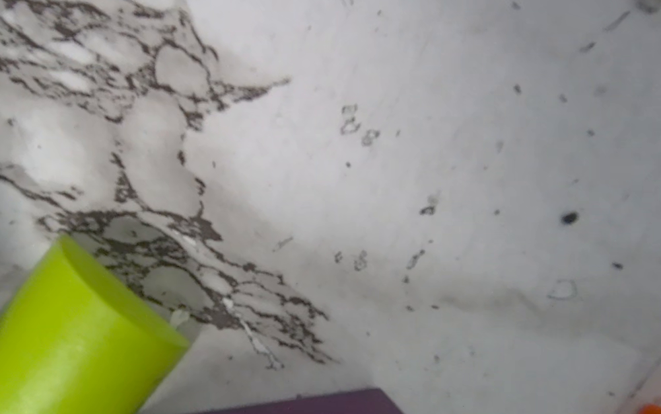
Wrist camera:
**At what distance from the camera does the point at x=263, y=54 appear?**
3.9 inches

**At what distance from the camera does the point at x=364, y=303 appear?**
3.9 inches

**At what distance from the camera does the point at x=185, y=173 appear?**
3.7 inches

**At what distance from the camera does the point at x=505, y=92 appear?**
4.3 inches

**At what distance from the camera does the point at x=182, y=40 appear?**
3.8 inches

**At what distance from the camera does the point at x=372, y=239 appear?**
4.0 inches

